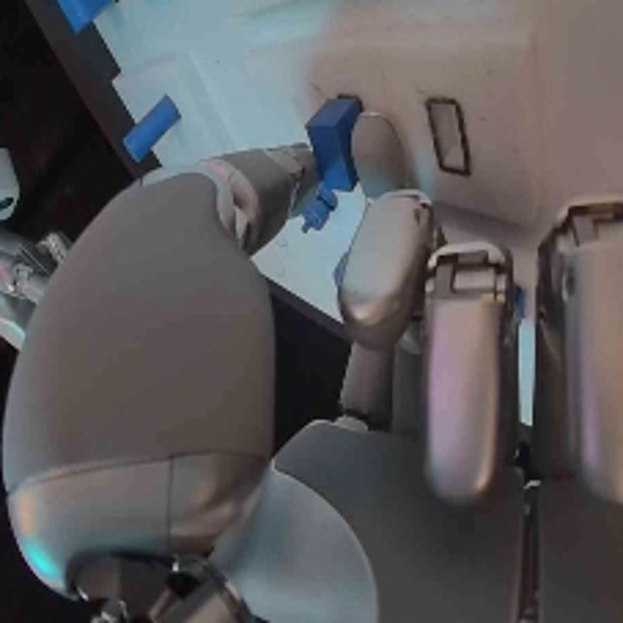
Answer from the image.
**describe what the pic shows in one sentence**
A grey robotic hand holds a small blue block between its thumb and a finger, above a pale surface with a dark-outlined rectangle and other blue pieces nearby.

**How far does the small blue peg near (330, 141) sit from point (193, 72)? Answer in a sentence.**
The actual distance between point (193, 72) and the small blue peg near (330, 141) is close to 12.0 cm.

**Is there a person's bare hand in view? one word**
No

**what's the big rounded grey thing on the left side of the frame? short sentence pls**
It's the thumb of a robotic hand.

